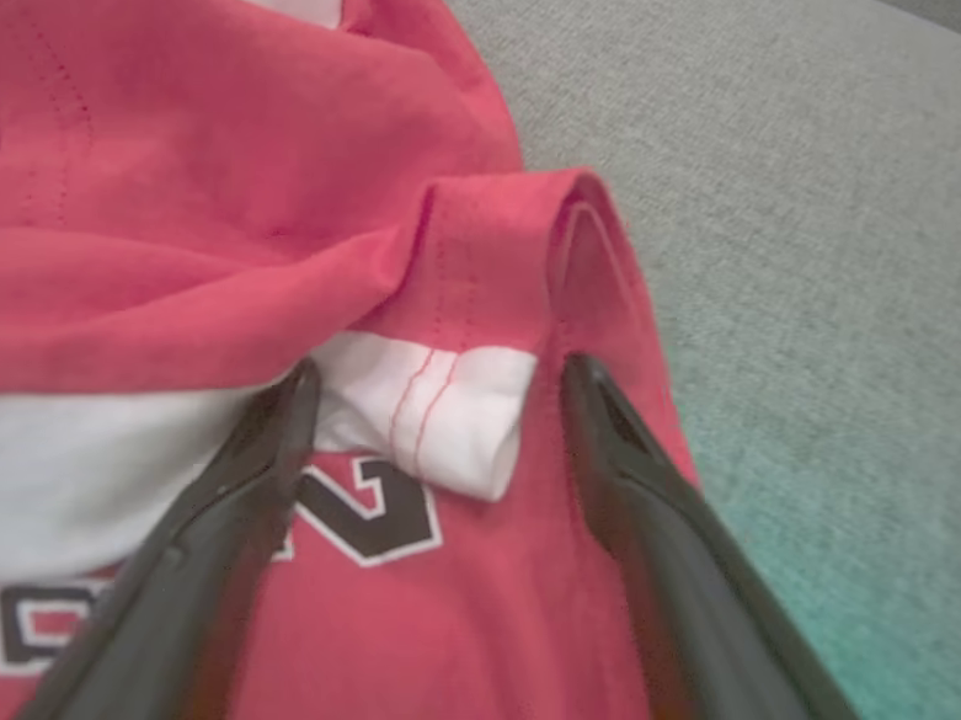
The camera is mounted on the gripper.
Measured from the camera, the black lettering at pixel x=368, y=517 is 9 centimetres away.
